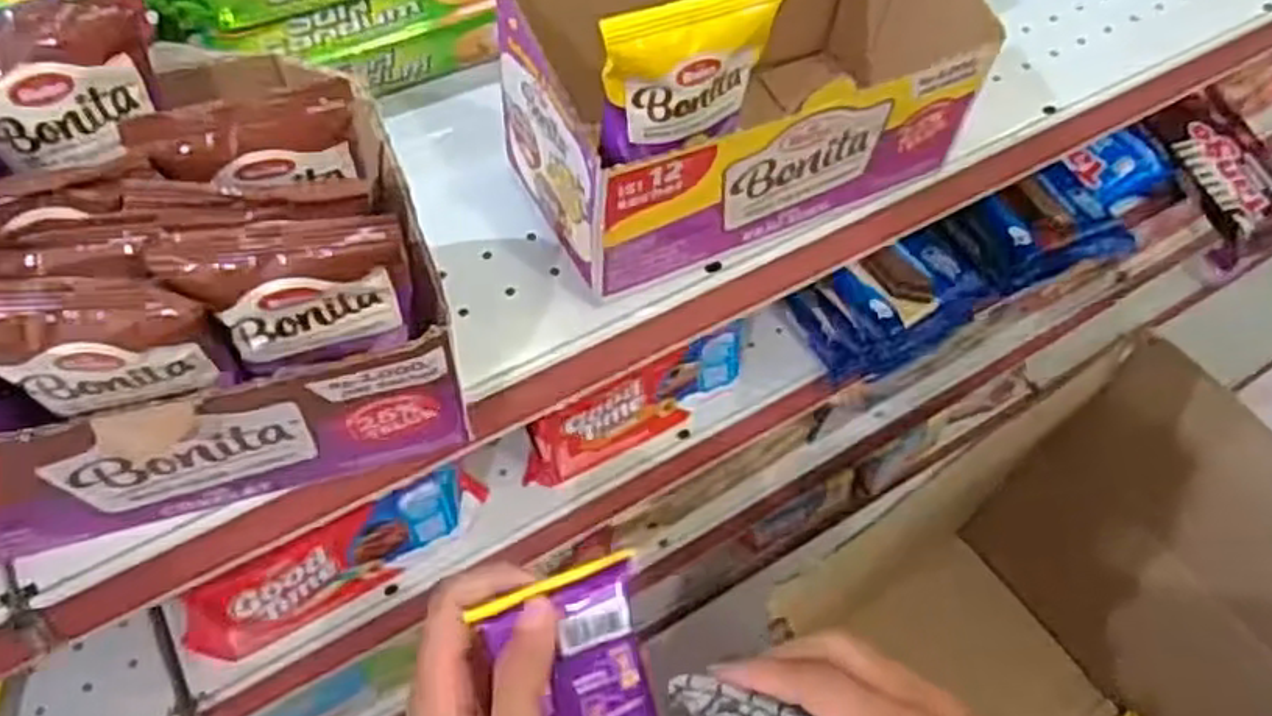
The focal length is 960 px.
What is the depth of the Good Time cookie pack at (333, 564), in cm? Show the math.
Edge pixels: (182, 644), (486, 491)
Physical span ≈ 19.6 cm
Apparent span = sqrt((486 - 182)^2 + (644 - 491)^2) = 340 px
Distance from the camera = focal length * physical span / apparent span = 960 * 19.6 / 340 = 55.3 cm
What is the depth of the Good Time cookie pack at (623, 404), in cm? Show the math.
Edge pixels: (527, 465), (743, 357)
Physical span ≈ 15.7 cm
Apparent span = sqrt((743 - 527)^2 + (465 - 357)^2) = 241 px
Distance from the camera = focal length * physical span / apparent span = 960 * 15.7 / 241 = 62.5 cm
